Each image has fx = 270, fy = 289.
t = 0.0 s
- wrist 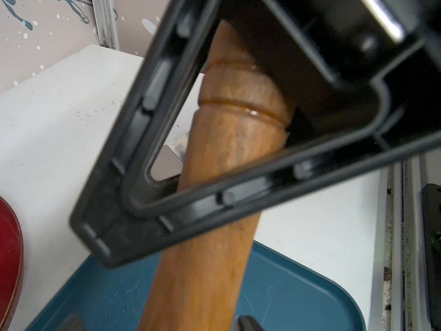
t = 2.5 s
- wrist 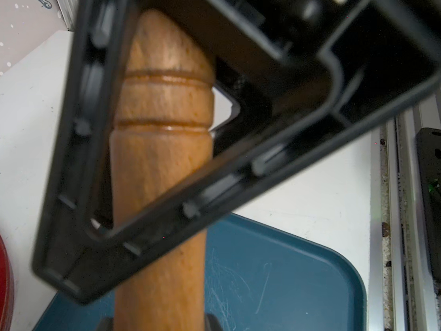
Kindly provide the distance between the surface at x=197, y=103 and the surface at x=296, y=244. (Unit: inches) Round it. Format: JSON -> {"answer_in": 11}
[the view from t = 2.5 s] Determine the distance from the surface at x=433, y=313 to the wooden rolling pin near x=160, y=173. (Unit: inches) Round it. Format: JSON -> {"answer_in": 13}
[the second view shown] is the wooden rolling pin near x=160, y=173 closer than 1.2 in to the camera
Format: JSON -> {"answer": false}
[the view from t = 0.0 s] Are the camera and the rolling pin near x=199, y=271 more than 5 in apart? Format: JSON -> {"answer": false}
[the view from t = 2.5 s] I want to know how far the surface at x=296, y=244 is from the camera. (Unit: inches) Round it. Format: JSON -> {"answer_in": 12}
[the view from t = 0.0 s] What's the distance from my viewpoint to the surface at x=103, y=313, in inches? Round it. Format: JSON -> {"answer_in": 10}
